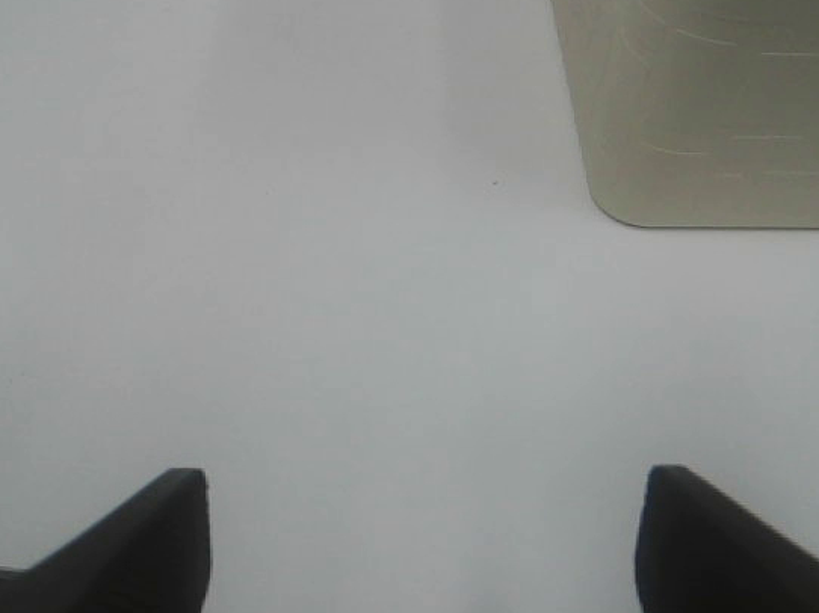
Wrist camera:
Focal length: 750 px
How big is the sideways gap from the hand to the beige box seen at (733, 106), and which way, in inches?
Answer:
The side offset from the fingertips to the beige box seen at (733, 106) works out to 5.8 inches right.
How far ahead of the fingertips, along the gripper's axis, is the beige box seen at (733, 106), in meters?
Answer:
The forward offset of the beige box seen at (733, 106) from the gripper's fingertips along the tool axis is 0.259 meters.
